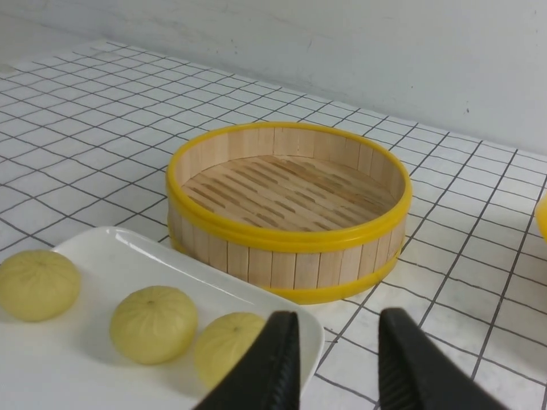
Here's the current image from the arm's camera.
Q1. Give me the range from the camera to the point at (439, 204).
A1. About 22.2 in.

Q2. Work out how far the point at (65, 293) is from the camera's viewpoint.
A2. About 15.1 in.

Q3. I'd like the distance from the camera to the point at (527, 25).
A3. About 25.0 in.

Q4. Estimate the camera's range to the point at (80, 57).
A4. About 39.2 in.

